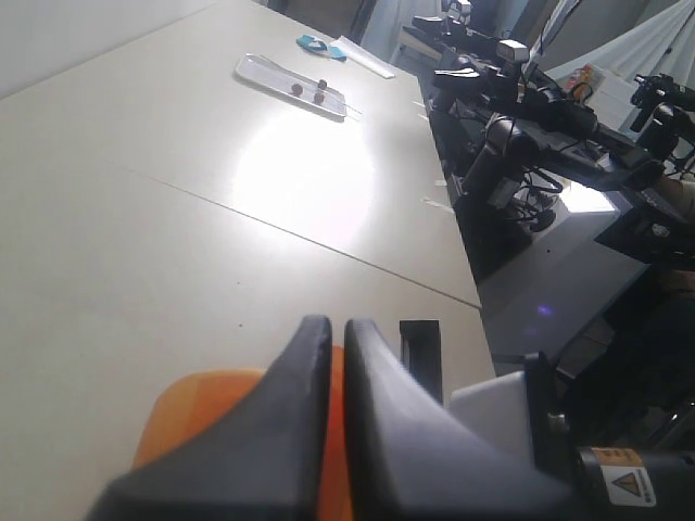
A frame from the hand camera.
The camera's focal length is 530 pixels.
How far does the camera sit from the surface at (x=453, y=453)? Approximately 7.1 centimetres.
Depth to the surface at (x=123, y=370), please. Approximately 48.0 centimetres.
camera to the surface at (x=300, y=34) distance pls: Approximately 194.2 centimetres.
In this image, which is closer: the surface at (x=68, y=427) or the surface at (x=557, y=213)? The surface at (x=68, y=427).
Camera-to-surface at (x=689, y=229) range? Approximately 130.3 centimetres.
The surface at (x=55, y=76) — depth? Approximately 88.2 centimetres.
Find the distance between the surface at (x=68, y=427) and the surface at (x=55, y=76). Approximately 67.0 centimetres.
